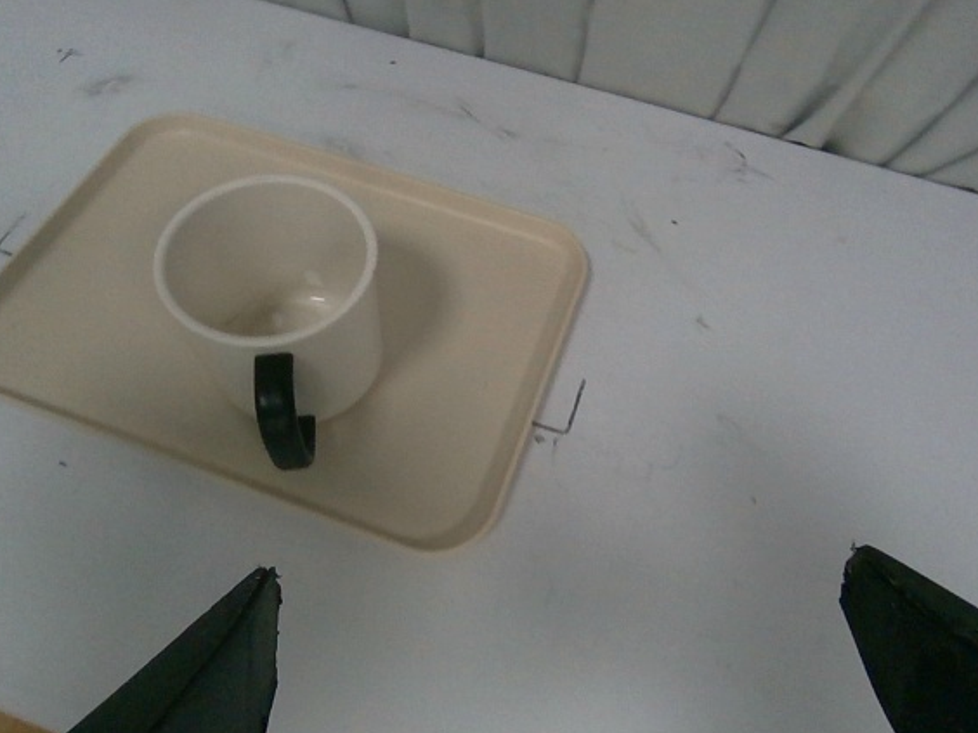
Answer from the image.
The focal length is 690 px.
true width of the mug (meters) ... 0.091
